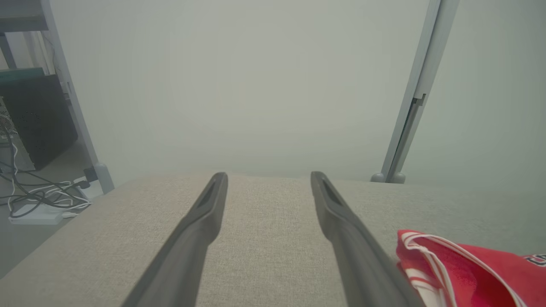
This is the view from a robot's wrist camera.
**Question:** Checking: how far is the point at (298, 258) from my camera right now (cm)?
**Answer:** The range from the camera to the point at (298, 258) is 23.7 cm.

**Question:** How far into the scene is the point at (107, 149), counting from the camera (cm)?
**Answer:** From the lens, the point at (107, 149) is about 66.8 cm away.

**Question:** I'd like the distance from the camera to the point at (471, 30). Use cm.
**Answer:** The z-distance from the camera to the point at (471, 30) is 51.8 cm.

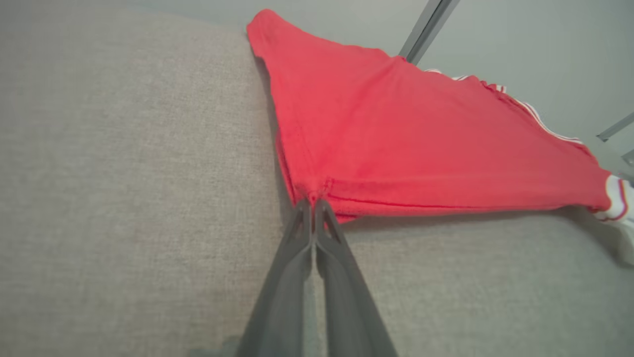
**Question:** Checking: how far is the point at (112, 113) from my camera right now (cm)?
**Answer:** The range from the camera to the point at (112, 113) is 14.4 cm.

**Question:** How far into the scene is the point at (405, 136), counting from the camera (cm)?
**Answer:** From the lens, the point at (405, 136) is about 21.1 cm away.

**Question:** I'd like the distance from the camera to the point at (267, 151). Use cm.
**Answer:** The z-distance from the camera to the point at (267, 151) is 16.3 cm.

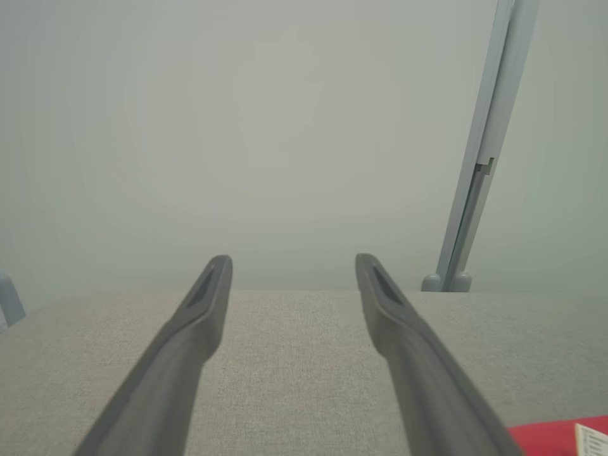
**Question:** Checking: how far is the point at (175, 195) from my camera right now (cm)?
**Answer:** The range from the camera to the point at (175, 195) is 59.8 cm.

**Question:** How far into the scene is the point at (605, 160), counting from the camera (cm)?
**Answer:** From the lens, the point at (605, 160) is about 63.3 cm away.

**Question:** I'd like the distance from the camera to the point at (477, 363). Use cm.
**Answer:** The z-distance from the camera to the point at (477, 363) is 27.9 cm.

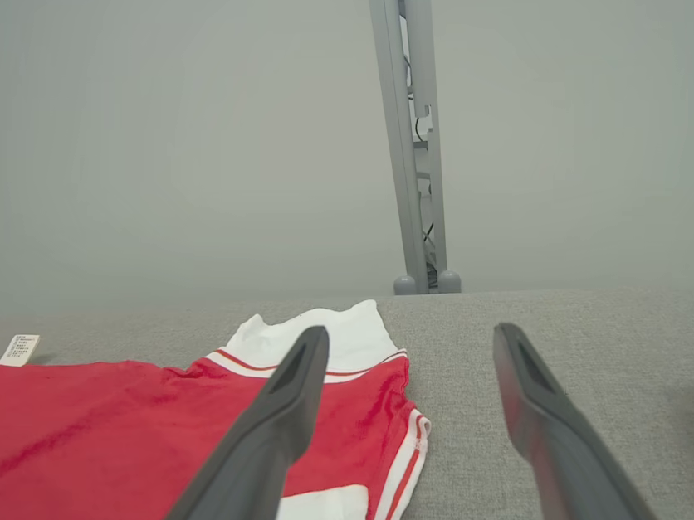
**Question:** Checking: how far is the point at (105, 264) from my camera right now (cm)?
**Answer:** The range from the camera to the point at (105, 264) is 80.1 cm.

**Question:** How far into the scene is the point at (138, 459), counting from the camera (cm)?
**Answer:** From the lens, the point at (138, 459) is about 25.3 cm away.

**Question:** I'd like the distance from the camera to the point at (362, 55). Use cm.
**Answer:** The z-distance from the camera to the point at (362, 55) is 58.0 cm.

